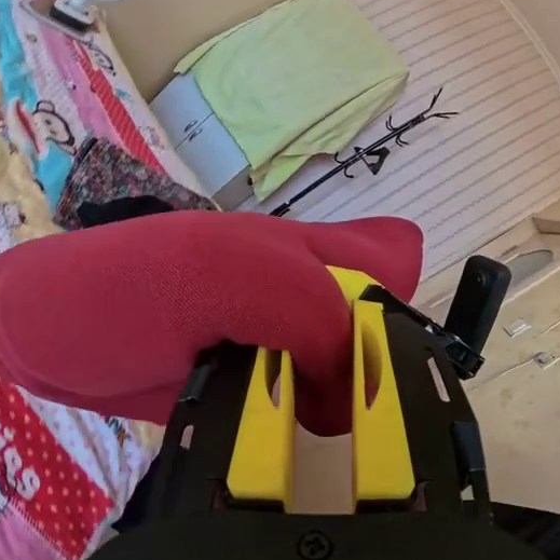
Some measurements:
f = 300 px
Question: What's the 3D distance pixel column 107, row 495 to pixel column 396, row 176? Roughly is fine.
Answer: about 2.3 m

Question: What depth would a depth sensor at the camera report for pixel column 253, row 60? Roughly is fine.
Answer: about 1.7 m

Question: Which has the larger distance to the camera, pixel column 193, row 540 or pixel column 396, row 176?
Answer: pixel column 396, row 176

Question: How far does pixel column 467, row 194 lie from the point of view of this shot? Roughly is fine.
Answer: about 2.0 m

